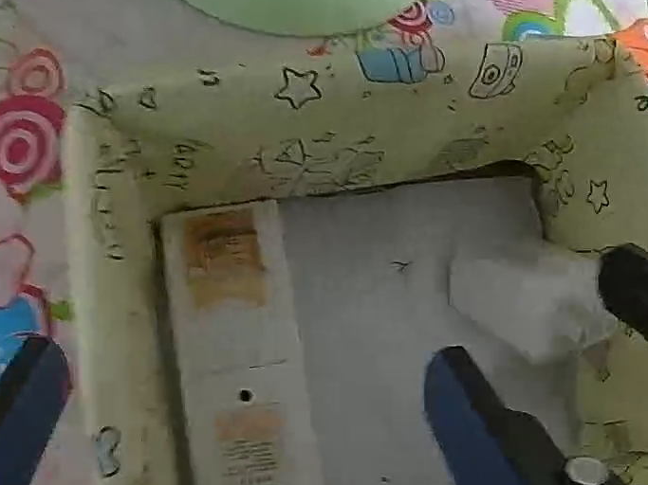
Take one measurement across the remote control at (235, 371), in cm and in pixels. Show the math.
Actual span ≈ 4.4 cm
Edges: (178, 379), (303, 362)
Span in pixels = sqrt((303 - 178)^2 + (379 - 362)^2) = 126 px
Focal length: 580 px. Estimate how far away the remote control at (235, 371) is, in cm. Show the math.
Distance = focal length * actual span / span in pixels = 580 * 4.4 / 126 = 20.3 cm
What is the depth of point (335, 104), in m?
0.168
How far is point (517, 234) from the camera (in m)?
0.242
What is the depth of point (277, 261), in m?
0.209
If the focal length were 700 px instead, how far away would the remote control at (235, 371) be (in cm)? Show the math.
Distance = focal length * actual span / span in pixels = 700 * 4.4 / 126 = 24.4 cm
